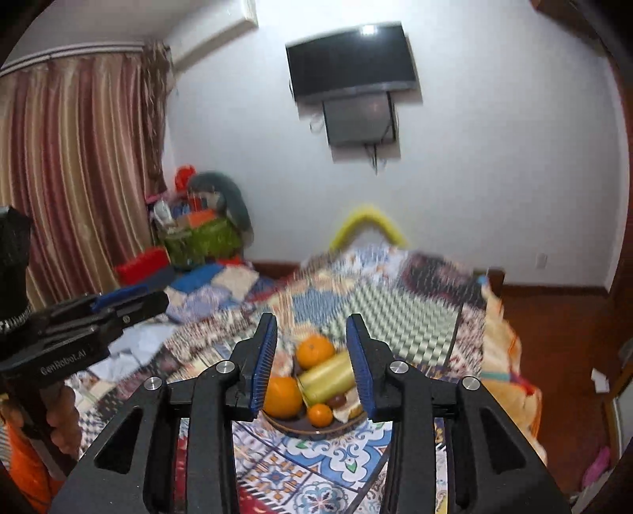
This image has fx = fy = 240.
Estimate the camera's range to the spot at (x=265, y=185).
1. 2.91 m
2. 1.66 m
2
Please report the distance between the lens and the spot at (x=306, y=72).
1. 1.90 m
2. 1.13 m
2
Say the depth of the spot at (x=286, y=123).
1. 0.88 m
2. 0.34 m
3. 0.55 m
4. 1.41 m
4
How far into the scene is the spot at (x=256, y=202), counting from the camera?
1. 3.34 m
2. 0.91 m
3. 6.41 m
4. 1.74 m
4
